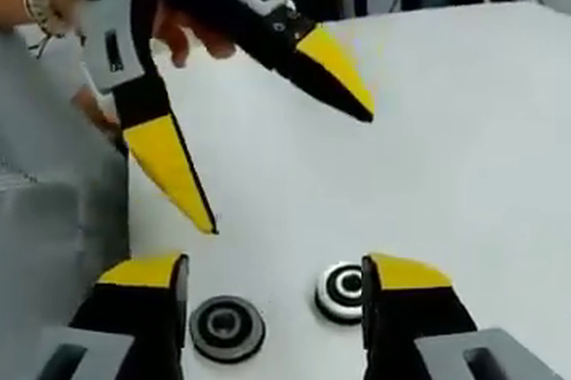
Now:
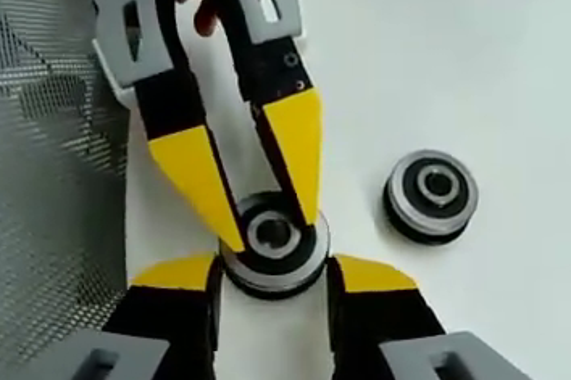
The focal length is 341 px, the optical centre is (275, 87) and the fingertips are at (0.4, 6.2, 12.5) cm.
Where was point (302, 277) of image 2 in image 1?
[246, 349]
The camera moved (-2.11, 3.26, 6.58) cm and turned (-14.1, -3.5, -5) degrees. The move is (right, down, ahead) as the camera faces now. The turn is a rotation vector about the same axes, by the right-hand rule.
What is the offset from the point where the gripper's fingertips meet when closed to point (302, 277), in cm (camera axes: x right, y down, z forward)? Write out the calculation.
Same point in image 1: (246, 349)
Lens distortion: too large to triangulate
Estimated depth ≈ 10.8 cm
Right of the camera ≈ 1.0 cm
Down from the camera ≈ 6.8 cm
From the fingertips = (right, down, depth) - fingertips = (1.0, 6.8, 10.8) - (0.4, 6.2, 12.5) = (0.6, 0.6, -1.7) cm
Between the fingers? yes
